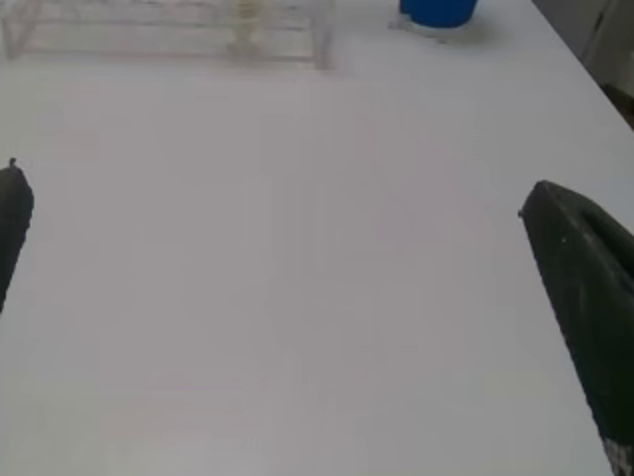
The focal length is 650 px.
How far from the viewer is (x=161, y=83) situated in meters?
0.442

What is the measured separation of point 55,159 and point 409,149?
21.7cm

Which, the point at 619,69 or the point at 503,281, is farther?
the point at 619,69

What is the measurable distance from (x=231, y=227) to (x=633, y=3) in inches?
63.85

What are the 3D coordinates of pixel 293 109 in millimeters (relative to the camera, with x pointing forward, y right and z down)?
(435, -17, -86)

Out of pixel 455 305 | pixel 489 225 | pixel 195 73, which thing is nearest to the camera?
pixel 455 305

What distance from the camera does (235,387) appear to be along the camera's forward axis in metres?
0.277

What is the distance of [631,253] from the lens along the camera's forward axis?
0.108 m

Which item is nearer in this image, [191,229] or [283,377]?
[283,377]

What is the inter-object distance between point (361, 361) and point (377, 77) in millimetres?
251

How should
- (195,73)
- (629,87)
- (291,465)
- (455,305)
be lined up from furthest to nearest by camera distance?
(629,87), (195,73), (455,305), (291,465)

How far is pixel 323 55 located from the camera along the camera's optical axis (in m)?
0.480

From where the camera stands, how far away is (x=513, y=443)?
0.907 feet

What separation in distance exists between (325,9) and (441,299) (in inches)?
9.34

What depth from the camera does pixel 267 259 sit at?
1.092 feet

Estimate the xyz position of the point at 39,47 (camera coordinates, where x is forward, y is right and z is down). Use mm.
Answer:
(457, -207, -143)

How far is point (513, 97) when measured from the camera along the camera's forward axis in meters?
0.476

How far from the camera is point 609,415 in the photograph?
0.341 feet

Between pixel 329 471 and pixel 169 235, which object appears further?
pixel 169 235

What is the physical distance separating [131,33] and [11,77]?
92 millimetres

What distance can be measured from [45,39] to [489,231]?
13.39 inches

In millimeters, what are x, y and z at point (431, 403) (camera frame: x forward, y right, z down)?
(284, 47, 69)

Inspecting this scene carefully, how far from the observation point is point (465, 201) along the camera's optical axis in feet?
1.263
